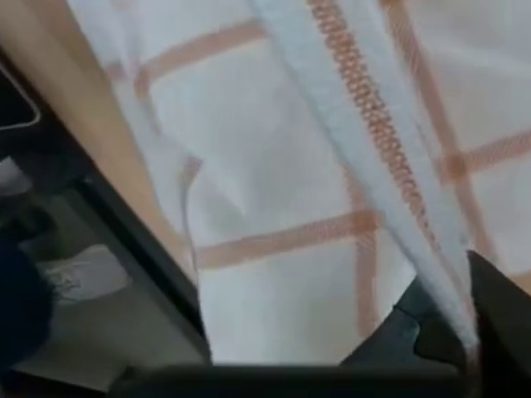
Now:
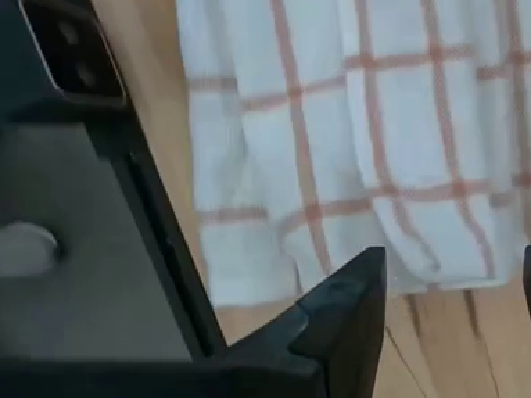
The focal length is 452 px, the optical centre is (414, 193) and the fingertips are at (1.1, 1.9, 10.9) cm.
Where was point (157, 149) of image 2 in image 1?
[106, 164]
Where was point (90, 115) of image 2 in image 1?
[12, 145]
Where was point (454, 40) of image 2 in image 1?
out of view
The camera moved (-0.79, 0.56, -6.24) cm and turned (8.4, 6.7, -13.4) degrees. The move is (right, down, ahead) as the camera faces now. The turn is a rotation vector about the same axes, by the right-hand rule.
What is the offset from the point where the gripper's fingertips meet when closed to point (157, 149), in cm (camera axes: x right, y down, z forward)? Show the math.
Match in image 1: (106, 164)
Lens distortion: small
Without the rotation = (106, 164) rotated by (-8.4, -6.7, 13.4) degrees = (35, 147)
Shift in x = 35 - 157 = -122 px
Pixels from centre = 35 - 414 = -379 px
Depth = (focal length * move right - pixels from centre * move ahead) / shift = (452 * (-0.79) - (-379) * (-6.24)) / (-122) = (-357.08 - 2364.96) / (-122) = -2722.04 / (-122) = 22.3 cm
Right of the camera = (x - centre x) * depth / focal length = (157 - 414) * 22.3 / 452 = -12.7 cm
Down from the camera = (y - centre y) * depth / focal length = (149 - 193) * 22.3 / 452 = -2.2 cm
From the fingertips = (right, down, depth) - fingertips = (-12.7, -2.2, 22.3) - (1.1, 1.9, 10.9) = (-13.8, -4.1, 11.4) cm
Between the fingers? no
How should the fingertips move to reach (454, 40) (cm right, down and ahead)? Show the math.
Match in image 1: out of view, so can't triangulate
Depth by eye: about 21.3 cm
Right of the camera = (x - centre x) * depth / focal length = (454 - 414) * 21.3 / 452 = 1.9 cm
Down from the camera = (y - centre y) * depth / focal length = (40 - 193) * 21.3 / 452 = -7.2 cm
From the fingertips = (right, down, depth) - fingertips = (1.9, -7.2, 21.3) - (1.1, 1.9, 10.9) = (0.8, -9.1, 10.4) cm
Between the fingers? no
